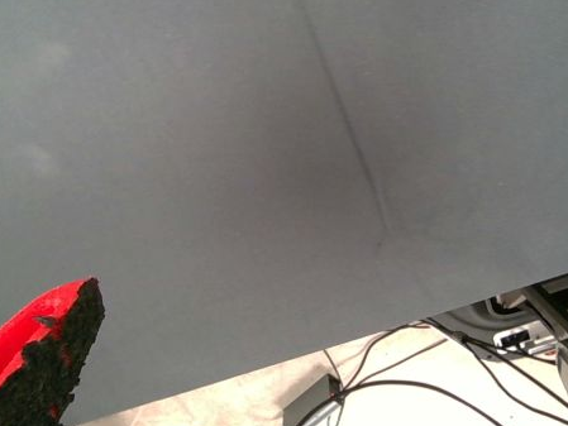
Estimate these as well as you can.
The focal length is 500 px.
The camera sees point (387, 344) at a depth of 61.6 inches.
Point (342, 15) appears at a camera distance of 9.9 inches.
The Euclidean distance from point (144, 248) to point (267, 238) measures 3.1 inches.
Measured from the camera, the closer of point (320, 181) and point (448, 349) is point (320, 181).
